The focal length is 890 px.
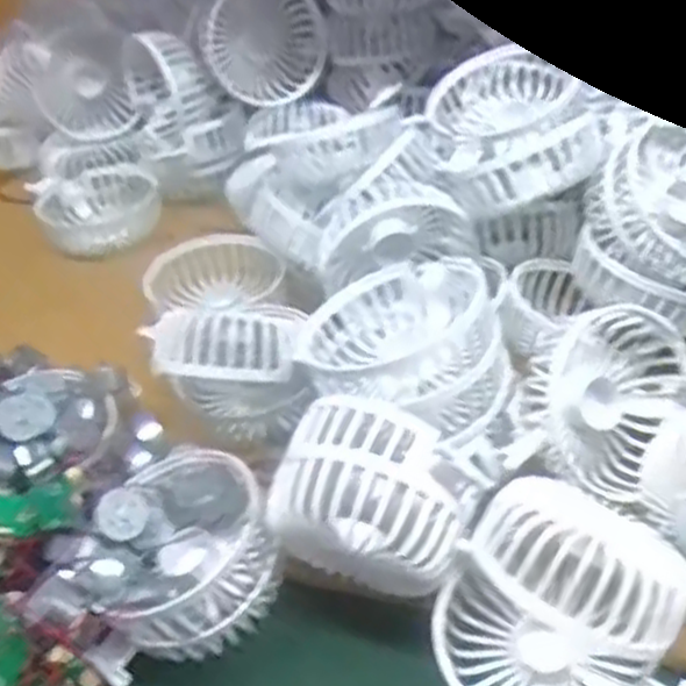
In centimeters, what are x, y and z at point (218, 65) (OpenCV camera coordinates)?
(-9.2, -20.5, 66.3)

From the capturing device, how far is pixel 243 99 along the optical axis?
691 millimetres

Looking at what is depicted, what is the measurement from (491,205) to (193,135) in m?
0.29

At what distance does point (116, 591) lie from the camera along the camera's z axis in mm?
383

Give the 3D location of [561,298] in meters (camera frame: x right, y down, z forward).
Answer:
(0.133, -0.027, 0.544)

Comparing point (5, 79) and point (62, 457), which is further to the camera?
point (5, 79)

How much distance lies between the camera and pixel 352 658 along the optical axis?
0.40 m

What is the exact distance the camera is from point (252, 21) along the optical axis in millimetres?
667

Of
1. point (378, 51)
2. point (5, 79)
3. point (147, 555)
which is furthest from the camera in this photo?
point (5, 79)

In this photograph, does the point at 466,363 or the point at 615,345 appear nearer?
the point at 466,363

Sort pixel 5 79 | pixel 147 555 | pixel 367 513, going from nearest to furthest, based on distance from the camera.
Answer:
pixel 367 513 → pixel 147 555 → pixel 5 79

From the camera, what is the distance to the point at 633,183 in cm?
48.2

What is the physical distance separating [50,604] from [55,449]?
0.10m

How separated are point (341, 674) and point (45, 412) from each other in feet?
0.67

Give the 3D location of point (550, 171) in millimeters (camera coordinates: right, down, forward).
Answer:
(114, -94, 491)

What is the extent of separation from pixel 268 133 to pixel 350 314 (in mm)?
279

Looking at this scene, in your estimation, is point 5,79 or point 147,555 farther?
point 5,79

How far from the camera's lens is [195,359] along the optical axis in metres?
0.46

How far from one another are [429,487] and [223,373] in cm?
13.9

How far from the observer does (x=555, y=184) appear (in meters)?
0.49

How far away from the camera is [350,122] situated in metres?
0.68

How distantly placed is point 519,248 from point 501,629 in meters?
0.23

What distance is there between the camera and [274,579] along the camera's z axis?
0.42 metres
